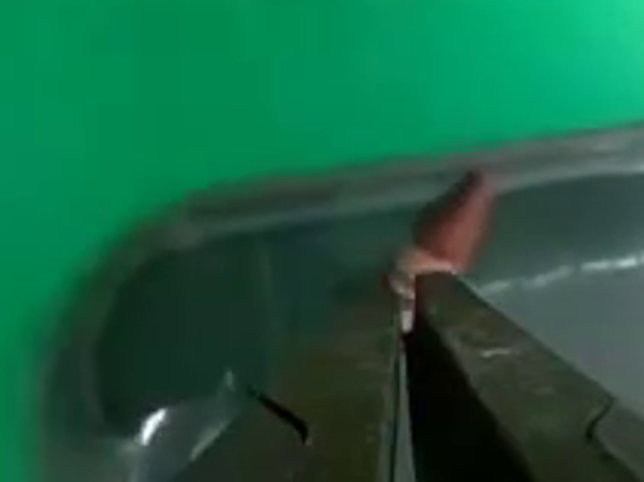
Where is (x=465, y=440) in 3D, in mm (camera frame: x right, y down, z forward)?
(12, 16, 83)

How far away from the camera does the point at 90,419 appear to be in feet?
0.603

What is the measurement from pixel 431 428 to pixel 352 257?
10.4cm

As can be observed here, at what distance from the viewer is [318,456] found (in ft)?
0.223

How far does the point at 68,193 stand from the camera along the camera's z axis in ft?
0.598

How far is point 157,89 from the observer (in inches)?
7.32

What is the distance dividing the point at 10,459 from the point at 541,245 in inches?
4.32

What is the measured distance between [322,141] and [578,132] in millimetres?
56

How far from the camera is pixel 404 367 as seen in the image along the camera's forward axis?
95 millimetres

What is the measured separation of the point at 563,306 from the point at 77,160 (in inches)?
3.99

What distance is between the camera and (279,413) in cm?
7.4

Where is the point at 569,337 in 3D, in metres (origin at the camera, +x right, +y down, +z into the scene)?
(0.051, 0.019, 0.207)

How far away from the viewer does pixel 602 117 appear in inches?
8.32

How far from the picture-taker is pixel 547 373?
0.269 ft
